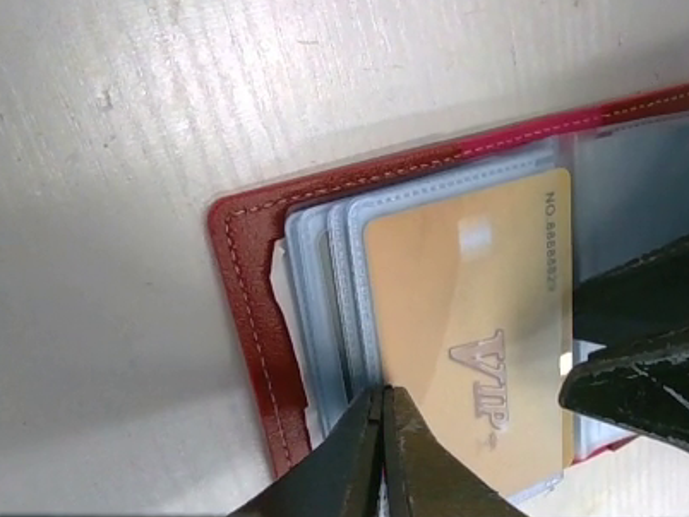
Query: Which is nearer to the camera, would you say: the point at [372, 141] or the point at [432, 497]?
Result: The point at [432, 497].
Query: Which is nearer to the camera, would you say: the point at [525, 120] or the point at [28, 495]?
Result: The point at [28, 495].
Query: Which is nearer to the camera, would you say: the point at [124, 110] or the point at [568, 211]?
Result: The point at [124, 110].
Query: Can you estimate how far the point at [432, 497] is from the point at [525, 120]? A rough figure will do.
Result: 106 mm.
